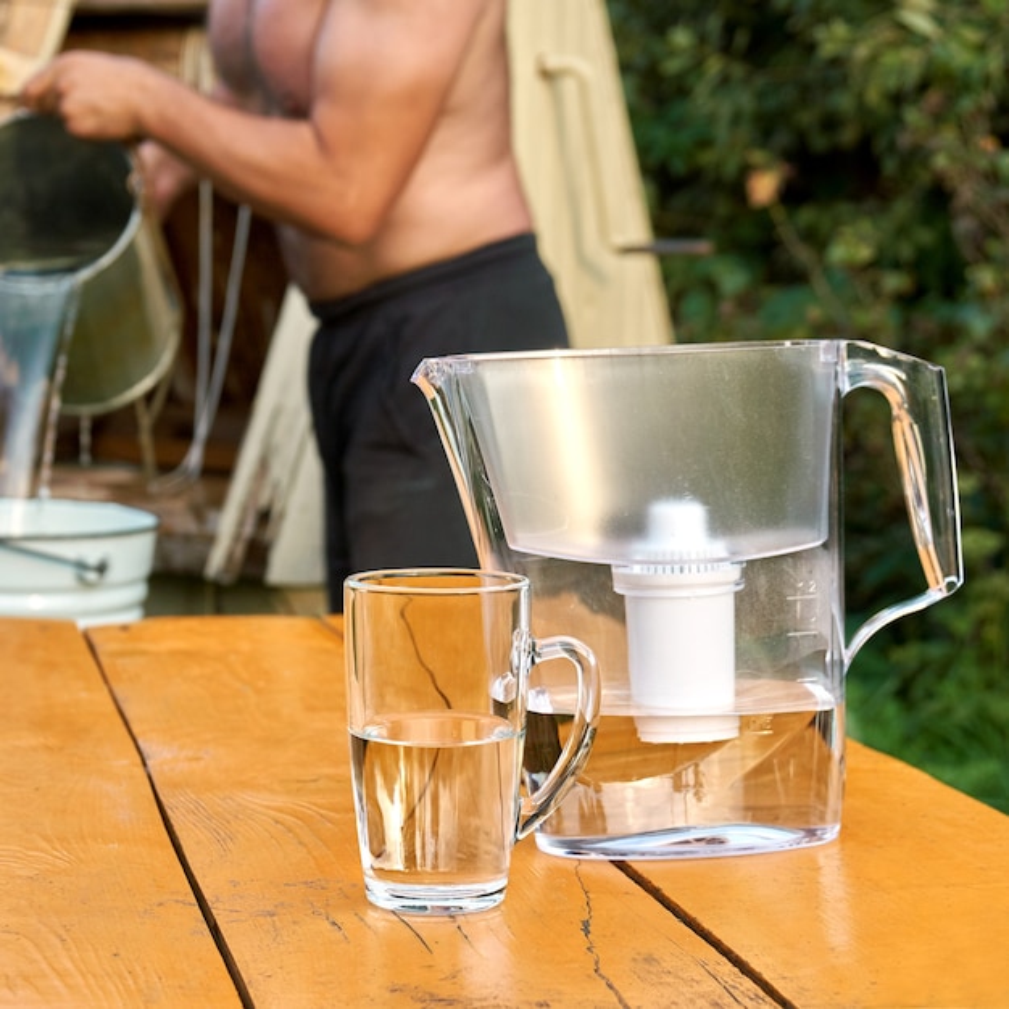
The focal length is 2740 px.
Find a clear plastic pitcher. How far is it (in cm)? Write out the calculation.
Location: (690, 568)
Opposite edges: (656, 350), (734, 853)
Span in the image = sqrt((734 - 656)^2 + (853 - 350)^2) = 509 px
Physical span ≈ 24.5 cm
Depth = focal length * physical span / span in the image = 2740 * 24.5 / 509 = 131.9 cm
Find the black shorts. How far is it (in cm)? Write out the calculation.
Location: (395, 413)
Opposite edges: (331, 606), (479, 249)
Span in the image = sqrt((479 - 331)^2 + (606 - 249)^2) = 386 px
Physical span ≈ 39.1 cm
Depth = focal length * physical span / span in the image = 2740 * 39.1 / 386 = 277.5 cm
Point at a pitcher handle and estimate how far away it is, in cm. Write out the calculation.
Location: (916, 469)
Opposite edges: (900, 353), (929, 605)
Span in the image = sqrt((929 - 900)^2 + (605 - 353)^2) = 254 px
Physical span ≈ 12.5 cm
Depth = focal length * physical span / span in the image = 2740 * 12.5 / 254 = 134.8 cm
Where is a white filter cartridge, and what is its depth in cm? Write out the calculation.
Location: (680, 631)
Opposite edges: (674, 502), (687, 740)
Span in the image = sqrt((687 - 674)^2 + (740 - 502)^2) = 238 px
Physical span ≈ 11.4 cm
Depth = focal length * physical span / span in the image = 2740 * 11.4 / 238 = 131.2 cm
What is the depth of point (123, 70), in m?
2.711
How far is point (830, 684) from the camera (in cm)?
134.5
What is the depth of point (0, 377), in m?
2.953
